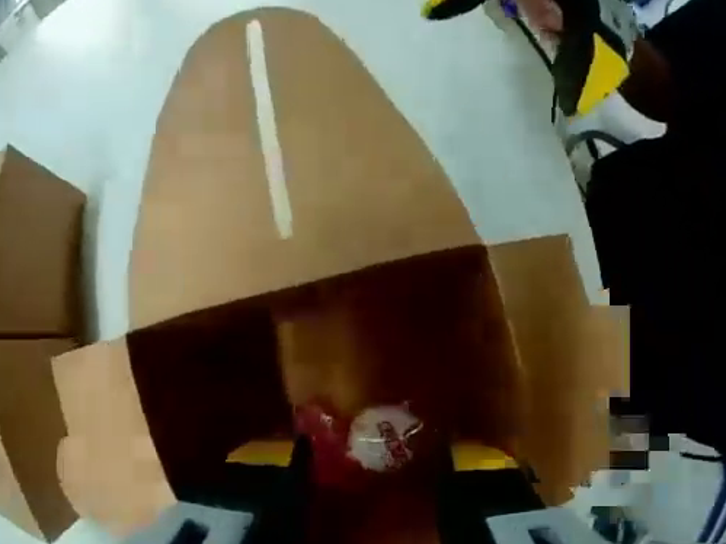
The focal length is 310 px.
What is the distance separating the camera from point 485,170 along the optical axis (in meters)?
0.172

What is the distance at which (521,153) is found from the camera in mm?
180

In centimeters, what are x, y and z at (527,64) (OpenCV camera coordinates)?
(15.0, -19.6, 20.5)

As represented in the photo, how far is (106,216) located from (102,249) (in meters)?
0.021

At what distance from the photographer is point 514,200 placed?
171mm

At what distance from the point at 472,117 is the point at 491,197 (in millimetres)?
61

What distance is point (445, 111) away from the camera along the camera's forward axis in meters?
0.177

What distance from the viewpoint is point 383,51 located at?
0.595ft

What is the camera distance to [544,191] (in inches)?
6.97

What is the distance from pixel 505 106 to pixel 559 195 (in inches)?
3.00

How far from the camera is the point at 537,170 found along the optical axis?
17.9cm

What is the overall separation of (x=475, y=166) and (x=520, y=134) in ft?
0.187

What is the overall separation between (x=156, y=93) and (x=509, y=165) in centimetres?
24.9

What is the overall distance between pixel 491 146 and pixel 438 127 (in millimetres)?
37

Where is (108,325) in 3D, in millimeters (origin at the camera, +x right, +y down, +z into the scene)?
(-145, 26, 128)

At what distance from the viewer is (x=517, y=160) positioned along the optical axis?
0.178 m

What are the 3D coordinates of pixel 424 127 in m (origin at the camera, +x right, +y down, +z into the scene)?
(0.037, -0.089, 0.171)

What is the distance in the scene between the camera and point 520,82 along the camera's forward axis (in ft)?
0.646
